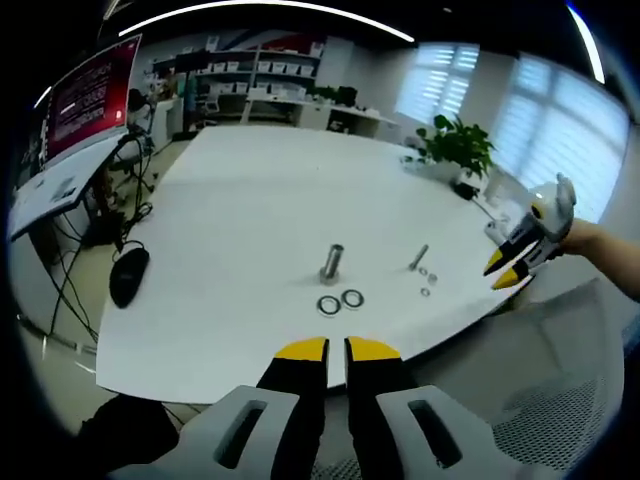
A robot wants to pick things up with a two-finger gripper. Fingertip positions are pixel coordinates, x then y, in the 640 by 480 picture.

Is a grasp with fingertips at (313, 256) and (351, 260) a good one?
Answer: Yes

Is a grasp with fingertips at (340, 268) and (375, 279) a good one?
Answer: No

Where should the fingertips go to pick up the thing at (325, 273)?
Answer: [[324, 256], [341, 267]]

